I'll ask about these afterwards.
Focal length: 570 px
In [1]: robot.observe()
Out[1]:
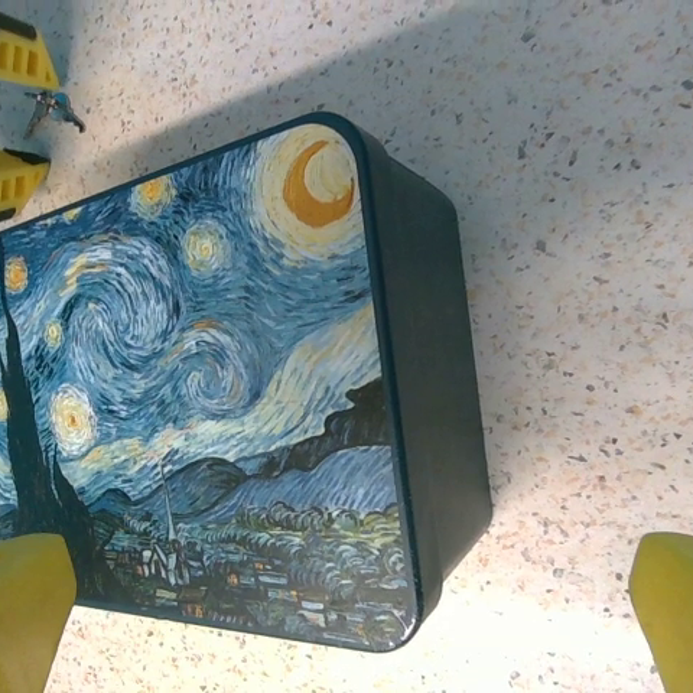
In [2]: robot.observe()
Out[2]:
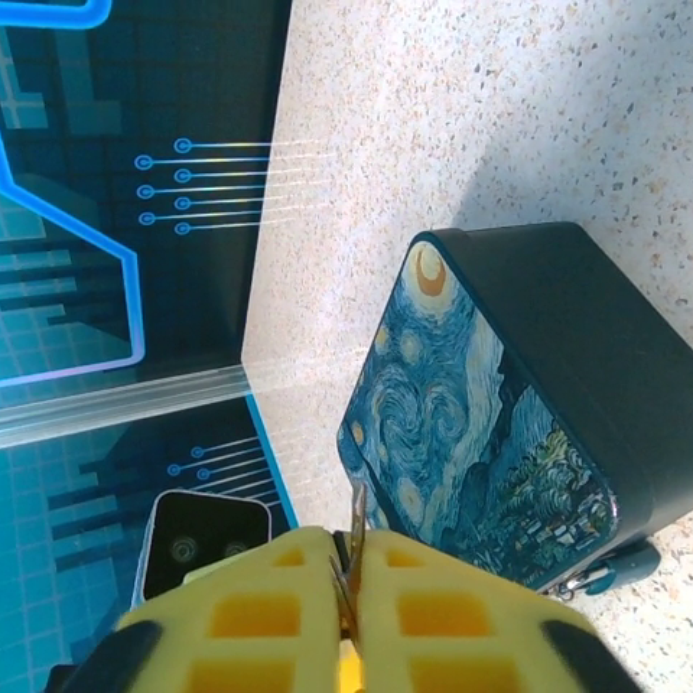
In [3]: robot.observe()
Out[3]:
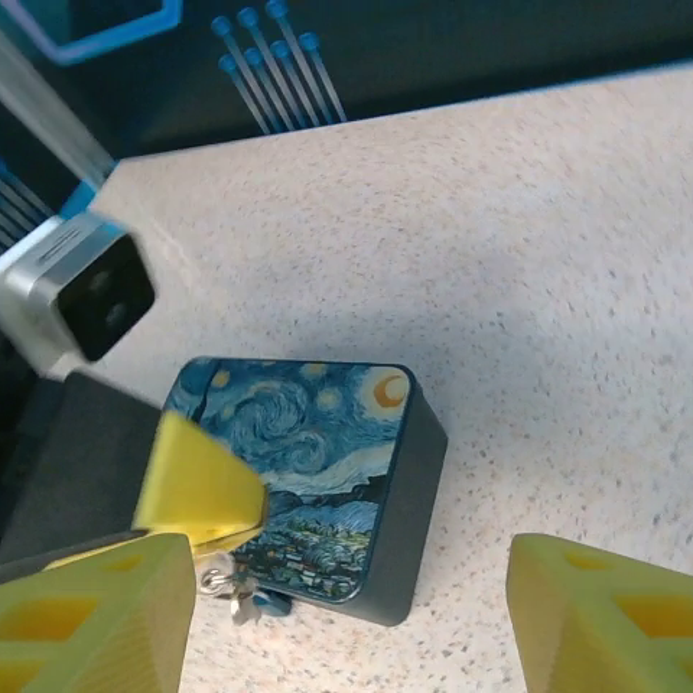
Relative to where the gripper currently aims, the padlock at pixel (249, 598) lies 2.1 in to the left and 7.7 in down.
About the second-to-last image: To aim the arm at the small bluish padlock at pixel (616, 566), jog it 4.3 in to the right and 4.1 in down.
